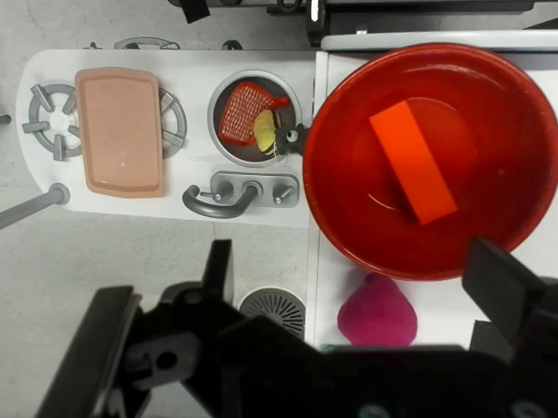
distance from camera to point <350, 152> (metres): 0.33
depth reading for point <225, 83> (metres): 0.71
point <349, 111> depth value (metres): 0.30
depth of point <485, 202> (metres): 0.31
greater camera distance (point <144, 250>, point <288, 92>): point <144, 250>
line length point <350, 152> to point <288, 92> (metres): 0.40
